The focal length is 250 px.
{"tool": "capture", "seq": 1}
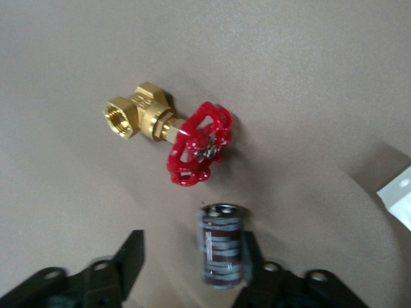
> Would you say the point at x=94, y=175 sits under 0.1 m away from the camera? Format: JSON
{"answer": false}
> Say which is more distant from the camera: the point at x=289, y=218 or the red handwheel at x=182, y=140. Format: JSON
{"answer": "point at x=289, y=218"}
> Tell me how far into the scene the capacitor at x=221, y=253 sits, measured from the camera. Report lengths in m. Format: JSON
{"answer_m": 0.149}
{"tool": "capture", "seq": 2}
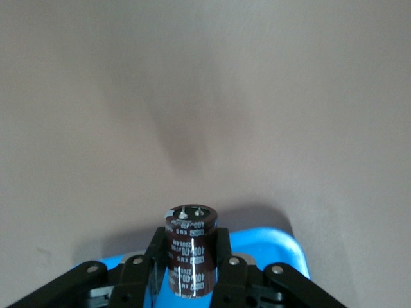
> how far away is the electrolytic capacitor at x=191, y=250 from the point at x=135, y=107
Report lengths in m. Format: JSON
{"answer_m": 0.173}
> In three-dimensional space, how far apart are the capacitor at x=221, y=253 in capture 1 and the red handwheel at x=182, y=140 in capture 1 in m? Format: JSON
{"answer_m": 0.072}
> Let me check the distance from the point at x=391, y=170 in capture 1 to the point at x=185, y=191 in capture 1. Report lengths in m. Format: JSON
{"answer_m": 0.127}
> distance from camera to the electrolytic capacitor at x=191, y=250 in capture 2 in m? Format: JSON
{"answer_m": 0.131}
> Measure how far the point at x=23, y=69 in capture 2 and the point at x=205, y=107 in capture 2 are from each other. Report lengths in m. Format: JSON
{"answer_m": 0.204}
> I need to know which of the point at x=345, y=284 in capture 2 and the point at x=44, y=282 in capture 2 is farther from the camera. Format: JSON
{"answer": "point at x=44, y=282 in capture 2"}
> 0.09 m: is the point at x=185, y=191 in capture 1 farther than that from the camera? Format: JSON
{"answer": true}
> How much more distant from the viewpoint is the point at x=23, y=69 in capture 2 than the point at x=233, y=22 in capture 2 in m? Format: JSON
{"answer_m": 0.041}
